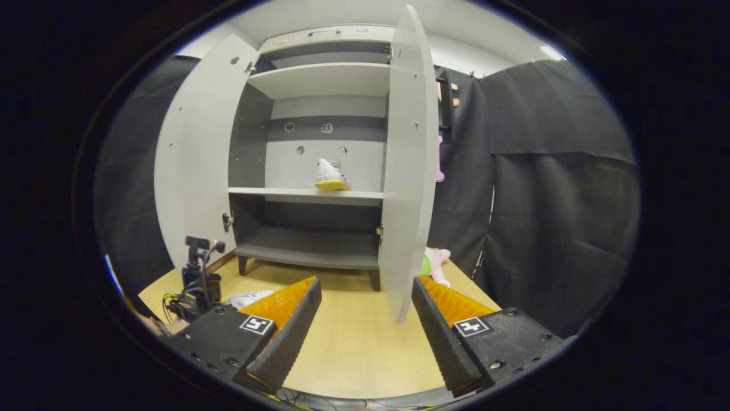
Prompt: How far is the shoe cabinet at pixel [319, 170] from where the picture was taken?
a) 5 inches b) 7 inches c) 17 inches d) 11 inches
Response: c

Prompt: Which is the closer of the two, pixel [416, 235] or pixel [349, 178]?
a) pixel [416, 235] b) pixel [349, 178]
Response: a

Prompt: What's the camera's distance to pixel [389, 315]?
a) 33 inches b) 16 inches
Response: b

